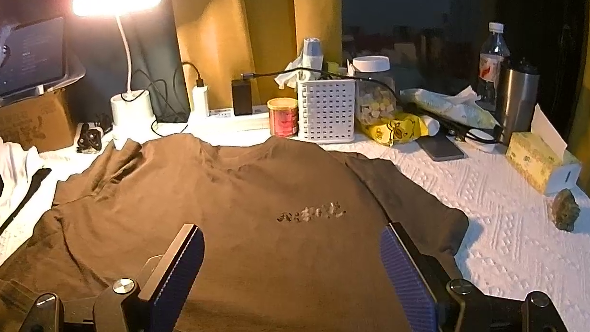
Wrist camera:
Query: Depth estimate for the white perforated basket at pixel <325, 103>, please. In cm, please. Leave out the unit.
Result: 48.5
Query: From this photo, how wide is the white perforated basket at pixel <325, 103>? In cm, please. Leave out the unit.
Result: 9.5
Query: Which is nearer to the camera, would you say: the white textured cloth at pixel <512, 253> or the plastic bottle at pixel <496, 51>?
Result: white textured cloth
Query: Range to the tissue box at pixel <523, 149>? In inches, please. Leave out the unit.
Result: 14.7
